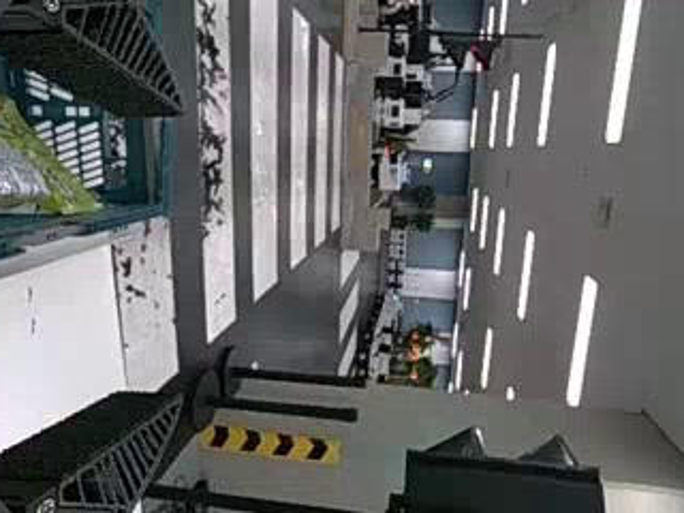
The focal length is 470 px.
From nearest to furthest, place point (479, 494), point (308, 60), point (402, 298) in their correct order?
point (479, 494)
point (308, 60)
point (402, 298)

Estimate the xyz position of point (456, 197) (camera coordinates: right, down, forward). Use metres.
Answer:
(3.345, -1.718, 13.416)

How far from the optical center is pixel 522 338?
6.21 metres

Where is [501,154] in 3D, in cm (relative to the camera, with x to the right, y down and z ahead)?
(309.3, -197.3, 886.0)

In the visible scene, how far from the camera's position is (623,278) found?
336.3 cm

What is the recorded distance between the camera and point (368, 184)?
7255 mm

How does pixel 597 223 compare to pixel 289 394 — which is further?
pixel 597 223

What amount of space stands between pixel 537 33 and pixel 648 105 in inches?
156.90

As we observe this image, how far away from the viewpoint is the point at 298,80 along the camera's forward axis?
4.06m

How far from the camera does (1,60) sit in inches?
18.27

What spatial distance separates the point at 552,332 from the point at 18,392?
16.956 feet

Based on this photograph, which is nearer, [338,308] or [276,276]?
[276,276]

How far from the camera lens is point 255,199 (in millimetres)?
3268

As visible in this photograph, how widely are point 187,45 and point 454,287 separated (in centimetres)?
1223.4

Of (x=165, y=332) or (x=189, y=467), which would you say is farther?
(x=189, y=467)

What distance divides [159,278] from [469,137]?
40.662ft

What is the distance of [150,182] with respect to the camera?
46.6 cm

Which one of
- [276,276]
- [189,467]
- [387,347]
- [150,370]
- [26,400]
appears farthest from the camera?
[387,347]

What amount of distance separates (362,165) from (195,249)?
487.9 centimetres

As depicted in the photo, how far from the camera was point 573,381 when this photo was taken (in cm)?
409.2

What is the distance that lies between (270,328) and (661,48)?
11.406 feet

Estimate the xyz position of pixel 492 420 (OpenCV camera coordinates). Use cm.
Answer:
(92.9, 100.9, 281.5)

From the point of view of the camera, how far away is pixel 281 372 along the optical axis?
115.29 inches
